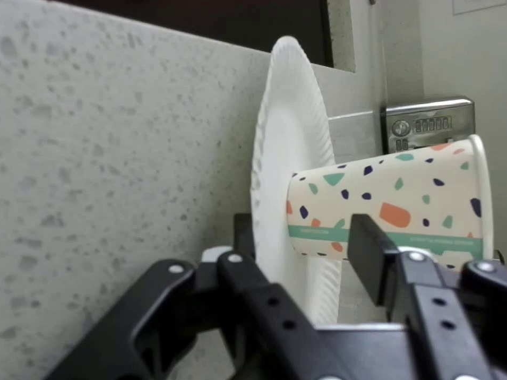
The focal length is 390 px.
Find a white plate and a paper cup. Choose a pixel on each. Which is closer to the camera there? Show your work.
White plate: at (281, 154), depth ≈ 23.9 cm
Paper cup: at (358, 197), depth ≈ 20.9 cm
Compare the depths: 20.9 < 23.9
Answer: paper cup
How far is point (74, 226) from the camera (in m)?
0.10
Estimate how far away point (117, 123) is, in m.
0.12
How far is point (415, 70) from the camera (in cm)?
112.0
